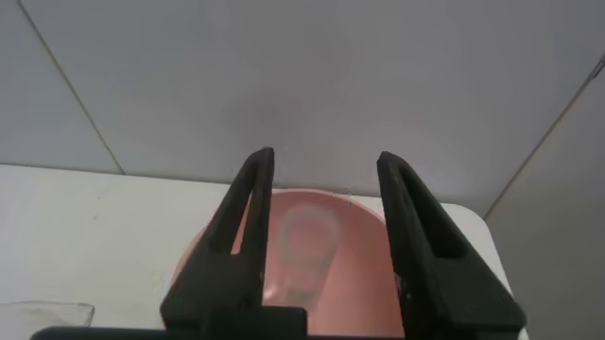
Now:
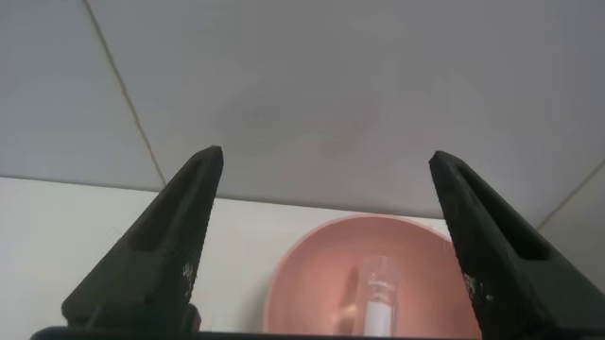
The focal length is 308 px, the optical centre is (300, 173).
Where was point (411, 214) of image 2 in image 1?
[365, 194]
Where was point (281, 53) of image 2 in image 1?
[200, 26]
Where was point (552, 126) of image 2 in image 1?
[483, 97]
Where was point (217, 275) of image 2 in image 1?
[157, 252]
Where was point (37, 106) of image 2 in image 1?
out of view
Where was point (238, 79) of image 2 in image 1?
[164, 55]
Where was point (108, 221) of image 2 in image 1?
[57, 202]
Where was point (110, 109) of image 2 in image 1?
[47, 89]
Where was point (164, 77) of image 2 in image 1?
[93, 55]
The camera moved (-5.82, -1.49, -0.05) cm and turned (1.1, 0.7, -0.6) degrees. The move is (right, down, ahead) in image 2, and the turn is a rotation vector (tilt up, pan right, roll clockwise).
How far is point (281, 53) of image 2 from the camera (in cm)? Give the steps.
Match in image 1: (200, 26)
Lens distortion: small
Without the rotation = (200, 26) rotated by (-1.1, -0.7, 0.6) degrees = (198, 32)
Parallax in x = 198 - 281 = -83 px
Pixels from centre = 198 - 300 = -102 px
Depth = (focal length · move right - pixels from centre · move ahead) / parallax = (308 · (-5.82) - (-102) · (-0.05)) / (-83) = (-1792.56 - 5.1) / (-83) = -1797.66 / (-83) = 21.7 cm
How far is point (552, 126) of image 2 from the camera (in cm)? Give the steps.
Match in image 1: (483, 97)
Lens distortion: small
Without the rotation = (483, 97) rotated by (-1.1, -0.7, 0.6) degrees = (478, 106)
Parallax in x = 478 - 552 = -74 px
Pixels from centre = 478 - 300 = 178 px
Depth = (focal length · move right - pixels from centre · move ahead) / parallax = (308 · (-5.82) - 178 · (-0.05)) / (-74) = (-1792.56 - (-8.9)) / (-74) = -1783.66 / (-74) = 24.1 cm
